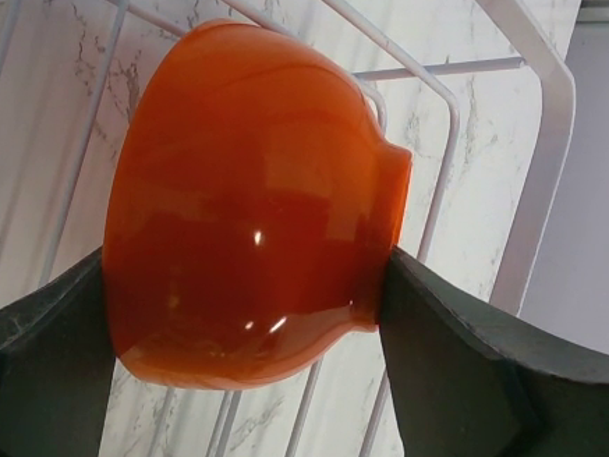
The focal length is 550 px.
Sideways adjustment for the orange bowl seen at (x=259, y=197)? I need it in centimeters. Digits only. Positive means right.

+0.3

